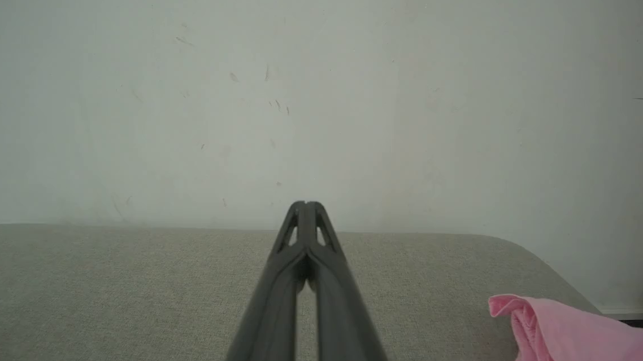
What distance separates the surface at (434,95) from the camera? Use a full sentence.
In camera coordinates, the surface at (434,95) has a depth of 505 millimetres.
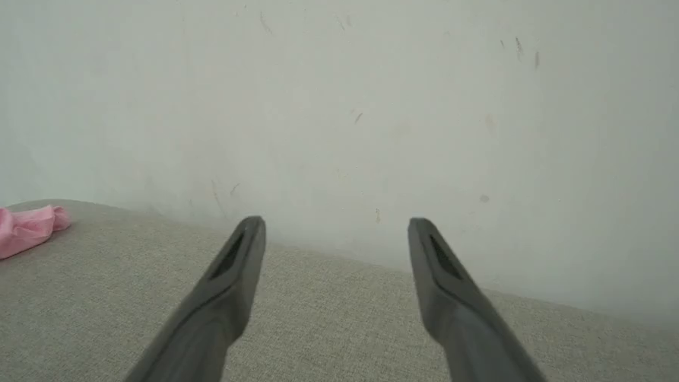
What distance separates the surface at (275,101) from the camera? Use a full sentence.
In camera coordinates, the surface at (275,101) has a depth of 480 millimetres.
